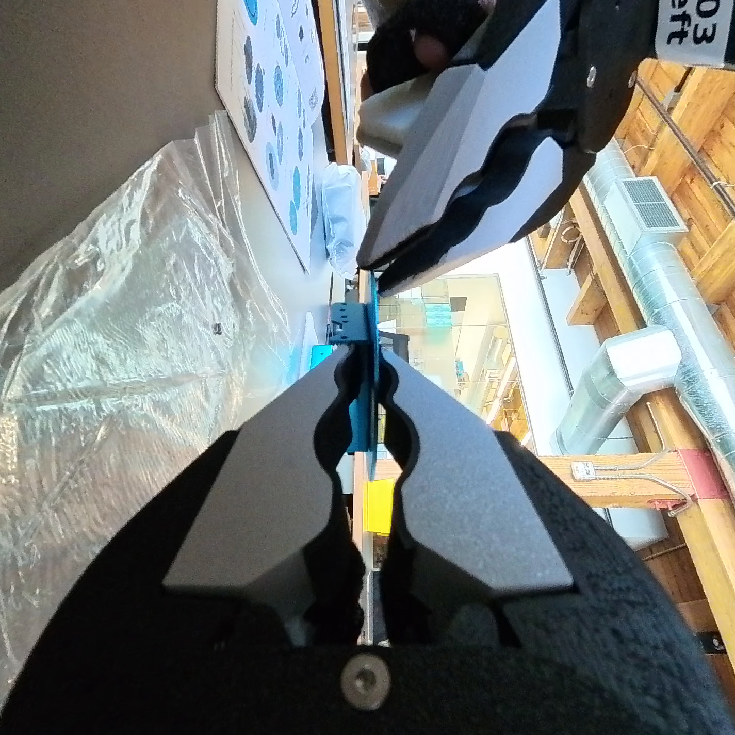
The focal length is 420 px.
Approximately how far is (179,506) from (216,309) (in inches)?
7.95

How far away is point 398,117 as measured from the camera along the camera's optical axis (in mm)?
153

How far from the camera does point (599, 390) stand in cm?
310.8

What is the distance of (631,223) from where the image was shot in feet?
10.73

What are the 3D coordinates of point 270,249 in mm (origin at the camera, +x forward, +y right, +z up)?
(382, -87, 103)

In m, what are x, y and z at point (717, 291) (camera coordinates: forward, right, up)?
(3.116, 2.619, 0.556)

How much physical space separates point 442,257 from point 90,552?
0.524 ft

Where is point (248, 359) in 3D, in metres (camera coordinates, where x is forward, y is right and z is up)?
(0.309, -0.088, 0.004)

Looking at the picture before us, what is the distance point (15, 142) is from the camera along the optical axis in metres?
0.13

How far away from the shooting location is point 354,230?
27.98 inches

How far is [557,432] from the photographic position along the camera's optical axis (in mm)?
4161

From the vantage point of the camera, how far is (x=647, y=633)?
0.180 ft

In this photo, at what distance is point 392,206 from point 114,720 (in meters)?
0.13

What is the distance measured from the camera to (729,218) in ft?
10.37

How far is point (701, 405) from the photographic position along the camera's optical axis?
2530 millimetres
